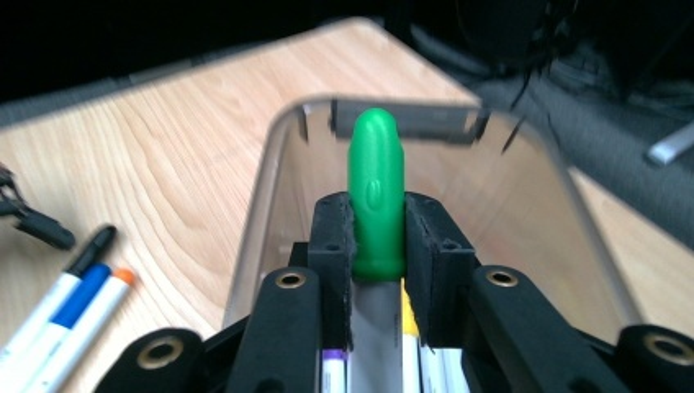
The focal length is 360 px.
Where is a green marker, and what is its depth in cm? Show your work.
Pixel: (377, 156)
Edges: (375, 108), (378, 280)
Size in pixels = √((378 − 375)² + (280 − 108)²) = 172 px
Real size ≈ 5.3 cm
Depth = focal length × real size / size in pixels = 360 × 5.3 / 172 = 11.1 cm
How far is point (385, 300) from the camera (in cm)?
9.6
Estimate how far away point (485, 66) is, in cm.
152.6
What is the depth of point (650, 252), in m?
0.31
